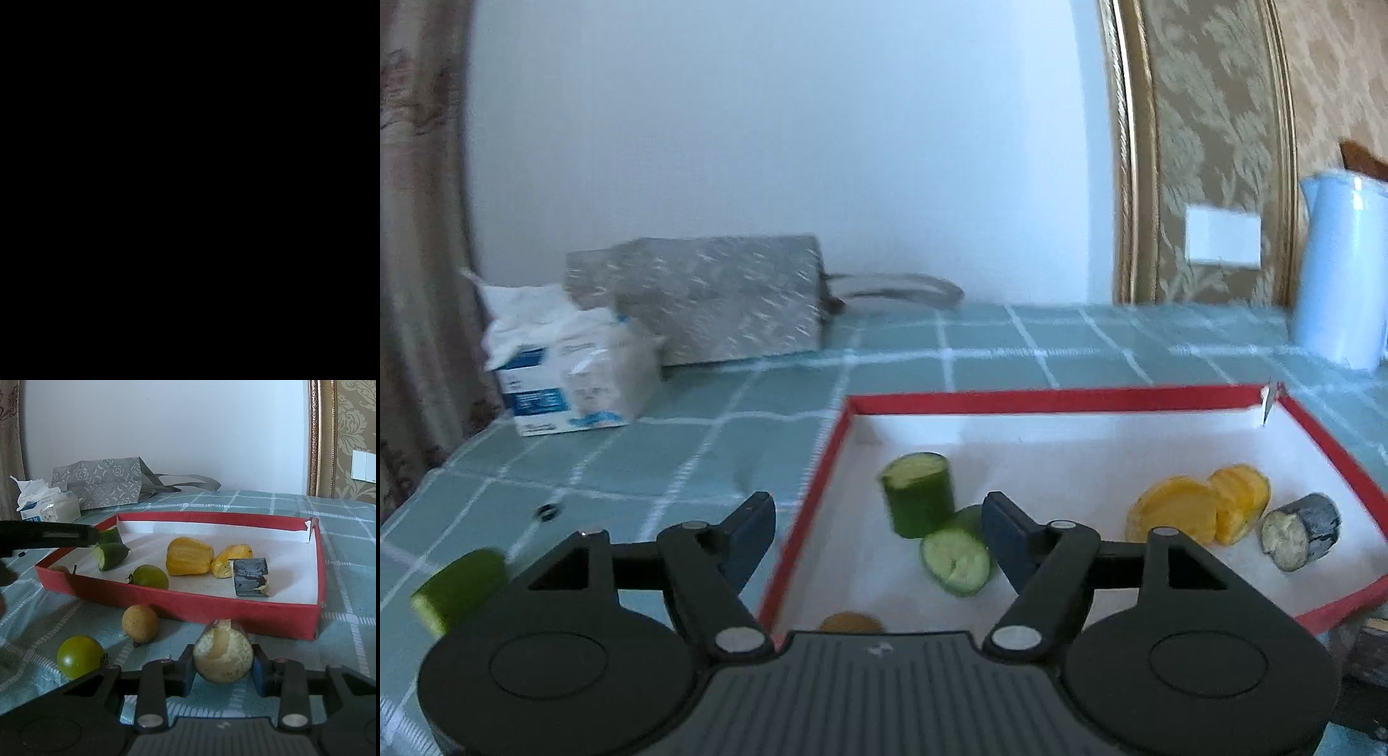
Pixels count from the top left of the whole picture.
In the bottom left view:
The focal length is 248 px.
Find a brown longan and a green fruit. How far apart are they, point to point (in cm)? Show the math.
Brown longan: pixel (139, 623), depth ≈ 17.4 cm
Green fruit: pixel (151, 577), depth ≈ 21.2 cm
Difference across the image ≈ 3.6 cm
Depth difference = 21.2 - 17.4 = 3.8 cm
Straight-line distance = sqrt(difference across the image^2 + depth difference^2) = sqrt(3.6^2 + 3.8^2) = 5.2 cm
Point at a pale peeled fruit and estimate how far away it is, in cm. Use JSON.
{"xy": [223, 658], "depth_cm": 11.1}
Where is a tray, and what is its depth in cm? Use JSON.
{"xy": [197, 600], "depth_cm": 17.9}
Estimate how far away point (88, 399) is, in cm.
63.5
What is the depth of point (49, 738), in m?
0.040
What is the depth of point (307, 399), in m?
0.494
